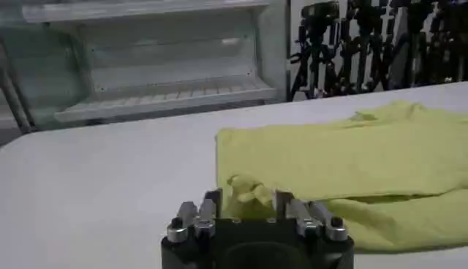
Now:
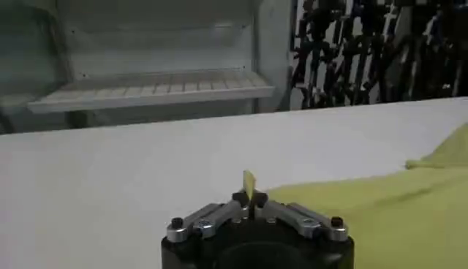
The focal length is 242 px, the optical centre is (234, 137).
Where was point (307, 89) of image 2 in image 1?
[309, 90]
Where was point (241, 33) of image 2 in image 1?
[244, 42]
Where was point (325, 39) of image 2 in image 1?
[323, 42]
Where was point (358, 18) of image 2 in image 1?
[354, 21]
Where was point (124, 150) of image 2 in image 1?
[138, 137]
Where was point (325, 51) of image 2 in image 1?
[323, 53]
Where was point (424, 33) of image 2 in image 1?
[421, 31]
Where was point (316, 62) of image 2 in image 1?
[317, 64]
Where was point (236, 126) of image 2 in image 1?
[235, 116]
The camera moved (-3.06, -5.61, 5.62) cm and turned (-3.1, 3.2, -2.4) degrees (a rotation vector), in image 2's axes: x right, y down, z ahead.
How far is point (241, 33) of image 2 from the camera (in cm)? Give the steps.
Match in image 1: (244, 42)
Lens distortion: small
Without the rotation = (244, 42) rotated by (3.1, -3.2, 2.4) degrees = (235, 27)
Parallax in x = 235 - 241 = -6 px, too small to triangulate
Depth by eye ≈ 123.0 cm
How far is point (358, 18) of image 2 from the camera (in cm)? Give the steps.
Match in image 1: (354, 21)
Lens distortion: small
Without the rotation = (354, 21) rotated by (3.1, -3.2, 2.4) degrees = (346, 13)
Parallax in x = 346 - 358 = -12 px
Pixels from centre = 346 - 234 = 112 px
Depth = (focal length × move right - pixels from centre × move ahead) / parallax = (242 × (-3.06) - 112 × 5.62) / (-12) = (-740.52 - 629.44) / (-12) = -1369.96 / (-12) = 114.2 cm
